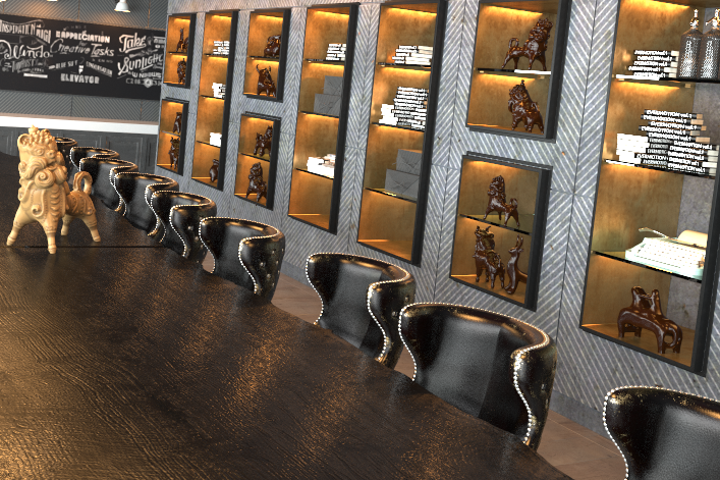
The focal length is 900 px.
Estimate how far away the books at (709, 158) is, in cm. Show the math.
Edge pixels: (667, 155), (717, 152)
Physical size: about 25.1 cm
Size in pixels = sqrt((717 - 667)^2 + (155 - 152)^2) = 50 px
Distance from the camera = focal length * physical size / size in pixels = 900 * 25.1 / 50 = 451.8 cm
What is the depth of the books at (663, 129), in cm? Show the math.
Edge pixels: (638, 129), (700, 130)
Physical size: about 31.5 cm
Size in pixels = sqrt((700 - 638)^2 + (130 - 129)^2) = 62 px
Distance from the camera = focal length * physical size / size in pixels = 900 * 31.5 / 62 = 457.3 cm
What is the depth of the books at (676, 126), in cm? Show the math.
Edge pixels: (640, 126), (704, 127)
Physical size: about 32.7 cm
Size in pixels = sqrt((704 - 640)^2 + (127 - 126)^2) = 64 px
Distance from the camera = focal length * physical size / size in pixels = 900 * 32.7 / 64 = 459.8 cm
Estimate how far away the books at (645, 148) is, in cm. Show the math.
Edge pixels: (616, 147), (667, 147)
Physical size: about 26.6 cm
Size in pixels = 667 - 616 = 51 px
Distance from the camera = focal length * physical size / size in pixels = 900 * 26.6 / 51 = 469.4 cm
